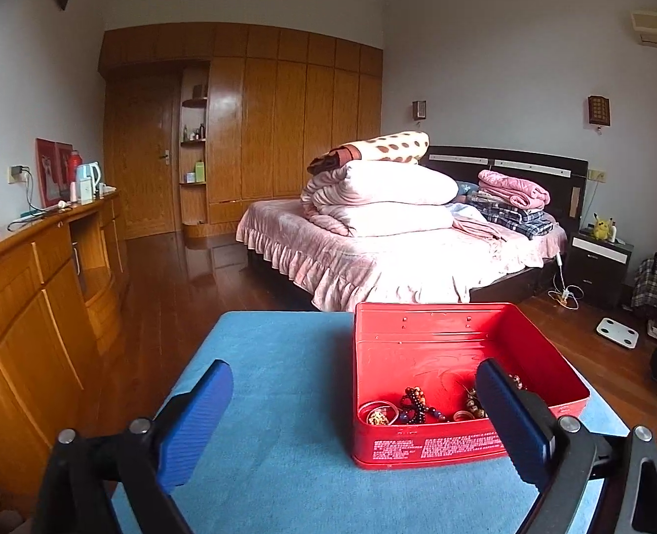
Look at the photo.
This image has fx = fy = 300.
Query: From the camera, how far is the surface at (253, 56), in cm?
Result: About 283.4cm
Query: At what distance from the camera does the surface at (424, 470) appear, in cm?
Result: About 23.1cm
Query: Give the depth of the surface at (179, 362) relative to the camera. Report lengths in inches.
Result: About 48.1in
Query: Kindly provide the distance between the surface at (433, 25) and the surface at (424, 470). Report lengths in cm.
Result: About 414.0cm
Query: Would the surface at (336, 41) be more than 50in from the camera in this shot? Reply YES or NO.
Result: YES
